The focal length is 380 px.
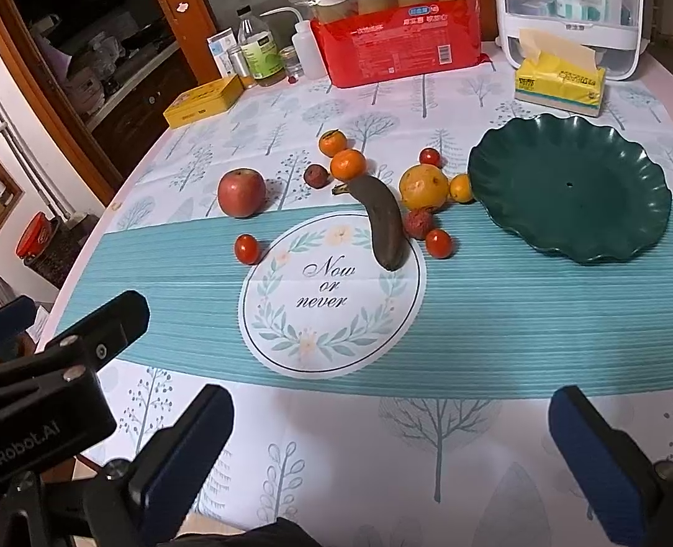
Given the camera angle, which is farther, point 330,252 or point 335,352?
point 330,252

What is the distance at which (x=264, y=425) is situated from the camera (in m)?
0.32

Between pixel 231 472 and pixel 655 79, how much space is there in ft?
2.90

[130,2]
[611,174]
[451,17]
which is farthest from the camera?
[130,2]

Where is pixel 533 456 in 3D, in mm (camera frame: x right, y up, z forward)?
(145, -139, 234)

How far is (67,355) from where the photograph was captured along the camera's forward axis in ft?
0.31

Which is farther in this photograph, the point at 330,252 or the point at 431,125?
the point at 431,125

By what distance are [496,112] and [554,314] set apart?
0.34 metres

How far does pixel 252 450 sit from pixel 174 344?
171 mm

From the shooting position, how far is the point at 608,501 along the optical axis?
0.06 meters

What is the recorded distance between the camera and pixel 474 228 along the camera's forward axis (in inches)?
14.85

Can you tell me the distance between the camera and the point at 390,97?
1.930 feet

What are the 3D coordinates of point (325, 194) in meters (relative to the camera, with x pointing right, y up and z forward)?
(-0.016, 0.101, 0.480)

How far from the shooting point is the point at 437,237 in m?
0.35

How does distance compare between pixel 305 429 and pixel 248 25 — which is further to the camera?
pixel 248 25

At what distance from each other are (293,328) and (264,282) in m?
0.08

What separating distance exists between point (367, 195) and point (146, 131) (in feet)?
5.26

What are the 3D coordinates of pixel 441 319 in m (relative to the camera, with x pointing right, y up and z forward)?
(0.093, -0.041, 0.330)

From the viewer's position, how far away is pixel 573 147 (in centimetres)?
39.5

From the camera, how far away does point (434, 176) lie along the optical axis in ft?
1.24

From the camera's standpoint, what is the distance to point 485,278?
1.110ft

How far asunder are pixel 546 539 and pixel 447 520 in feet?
0.26

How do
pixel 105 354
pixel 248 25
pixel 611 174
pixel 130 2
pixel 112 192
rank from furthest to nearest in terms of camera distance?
pixel 130 2 > pixel 112 192 > pixel 248 25 > pixel 611 174 > pixel 105 354
